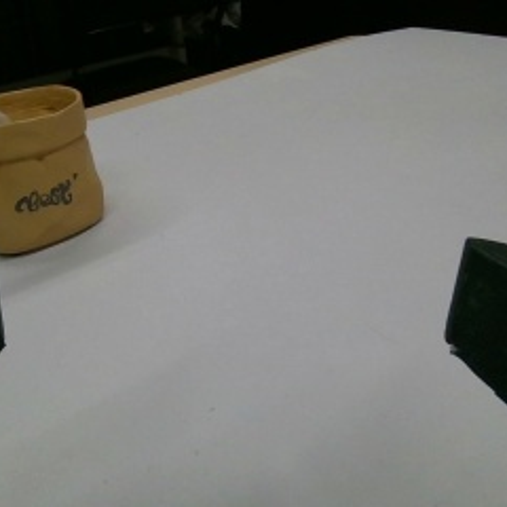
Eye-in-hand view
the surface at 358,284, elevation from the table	0.000 meters.
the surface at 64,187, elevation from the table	0.036 meters.
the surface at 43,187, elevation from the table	0.041 meters.
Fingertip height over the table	0.084 meters.
